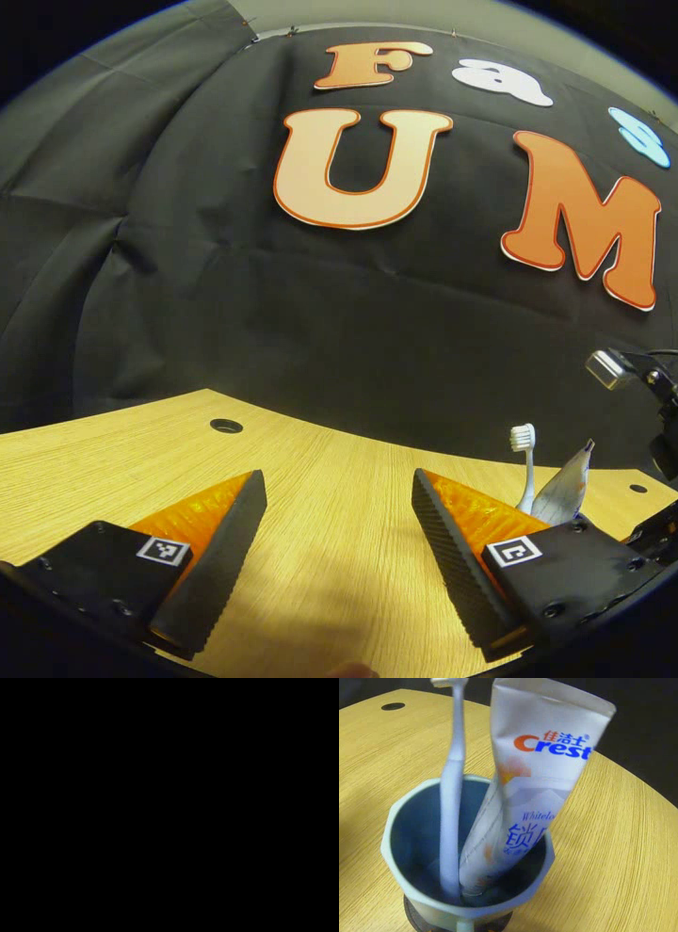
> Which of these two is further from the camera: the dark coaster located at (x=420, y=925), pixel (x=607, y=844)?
pixel (x=607, y=844)
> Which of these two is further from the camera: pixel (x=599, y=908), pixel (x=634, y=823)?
pixel (x=634, y=823)
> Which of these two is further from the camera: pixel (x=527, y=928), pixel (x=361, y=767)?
pixel (x=361, y=767)
